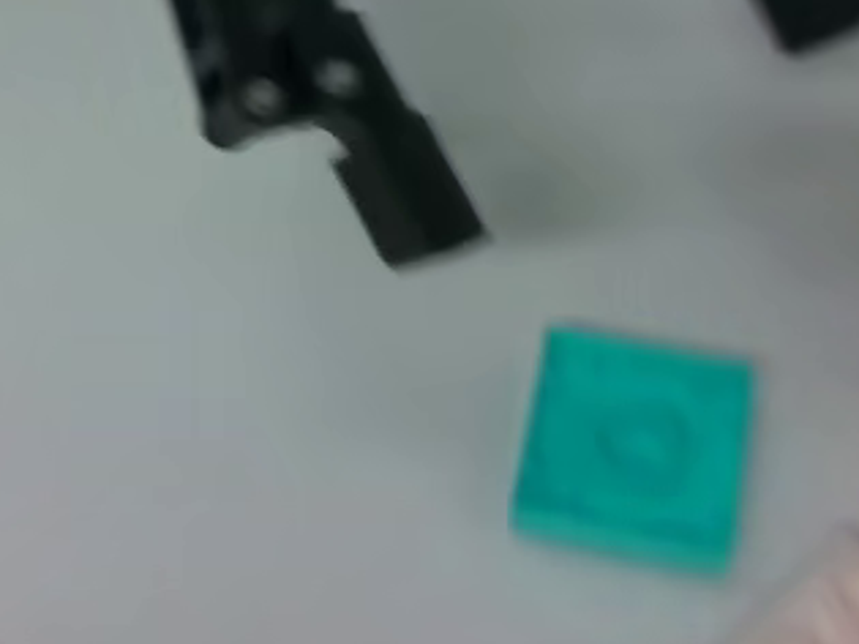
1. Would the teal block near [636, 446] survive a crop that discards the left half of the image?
yes
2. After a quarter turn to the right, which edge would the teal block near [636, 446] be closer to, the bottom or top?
bottom
